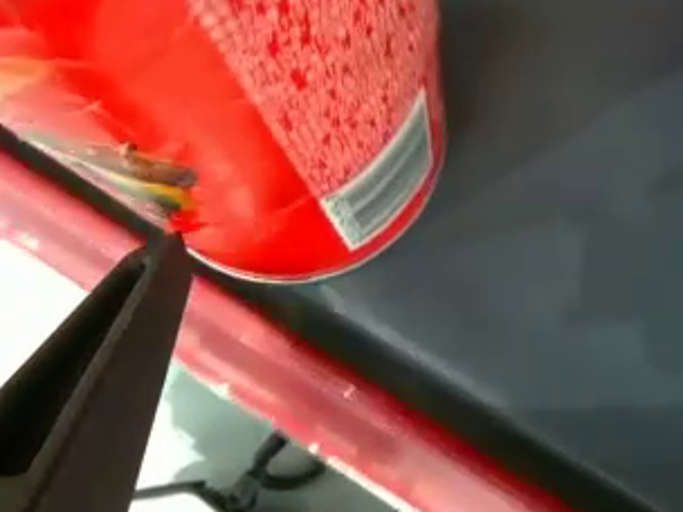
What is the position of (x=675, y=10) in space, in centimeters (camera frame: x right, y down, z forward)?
(7.3, -5.4, 15.6)

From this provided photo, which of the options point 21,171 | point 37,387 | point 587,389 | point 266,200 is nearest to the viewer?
point 37,387

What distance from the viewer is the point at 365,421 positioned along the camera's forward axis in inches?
5.87

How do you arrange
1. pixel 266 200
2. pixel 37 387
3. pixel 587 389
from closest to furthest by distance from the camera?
pixel 37 387 < pixel 266 200 < pixel 587 389

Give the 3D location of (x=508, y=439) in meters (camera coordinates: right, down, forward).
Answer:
(0.033, 0.036, 0.141)

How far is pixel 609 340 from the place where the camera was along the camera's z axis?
0.141 meters

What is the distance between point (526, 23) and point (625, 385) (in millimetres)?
81

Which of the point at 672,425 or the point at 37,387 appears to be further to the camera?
the point at 672,425

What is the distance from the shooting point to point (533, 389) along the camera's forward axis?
0.141 metres

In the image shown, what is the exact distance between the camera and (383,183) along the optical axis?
4.93 inches

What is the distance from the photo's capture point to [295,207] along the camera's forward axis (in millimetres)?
116

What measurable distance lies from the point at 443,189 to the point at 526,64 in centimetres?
3.4

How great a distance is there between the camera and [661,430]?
0.135m

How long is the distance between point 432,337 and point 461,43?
6.5 cm

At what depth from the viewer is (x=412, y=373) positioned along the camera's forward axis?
0.146 m

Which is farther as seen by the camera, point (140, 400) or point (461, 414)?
point (461, 414)

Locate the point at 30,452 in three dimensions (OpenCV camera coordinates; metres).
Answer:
(-0.034, 0.022, 0.083)

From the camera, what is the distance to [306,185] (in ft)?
0.364

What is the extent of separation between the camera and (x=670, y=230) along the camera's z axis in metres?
0.145

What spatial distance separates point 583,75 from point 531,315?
5.4cm

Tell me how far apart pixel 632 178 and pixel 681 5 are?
0.137 ft

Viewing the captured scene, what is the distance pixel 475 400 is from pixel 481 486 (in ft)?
0.056
